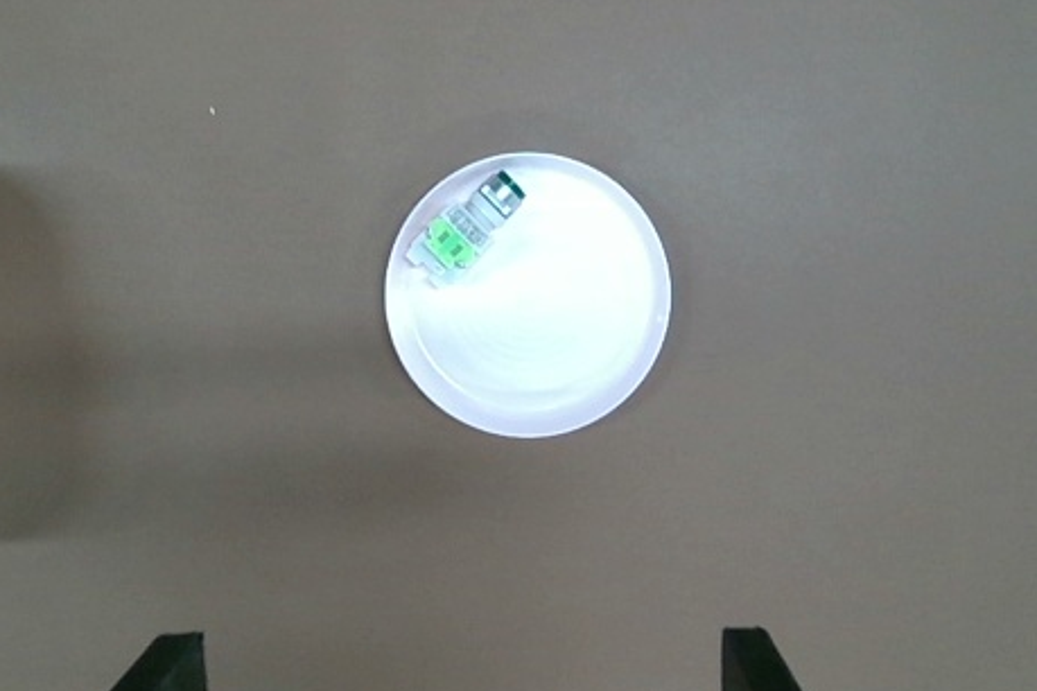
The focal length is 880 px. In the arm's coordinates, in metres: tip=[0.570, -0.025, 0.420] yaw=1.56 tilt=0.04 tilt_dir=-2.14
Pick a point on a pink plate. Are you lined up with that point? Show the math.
Pink plate: pixel (550, 328)
Spot straight below the gripper: (524, 359)
Offset right in the picture ~ 0.018 m
Offset up in the picture ~ 0.020 m
Picture right, in the arm's axes = (cos(yaw), sin(yaw)) = (cos(1.56), sin(1.56)) = (0.011, 1.000)
Picture up, in the arm's axes = (-sin(yaw), cos(yaw)) = (-1.000, 0.011)
Move = offset right * picture right + offset up * picture up = 0.018 * (0.011, 1.000) + 0.020 * (-1.000, 0.011) = (-0.020, 0.018) m
New position = tip + move = (0.570, -0.025) + (-0.020, 0.018) = (0.550, -0.007) m
Distance to move = sqrt((-0.020)**2 + 0.018**2) = 0.027 m
Lined up (within 0.02 m)? 0.027 >= 0.02, so no
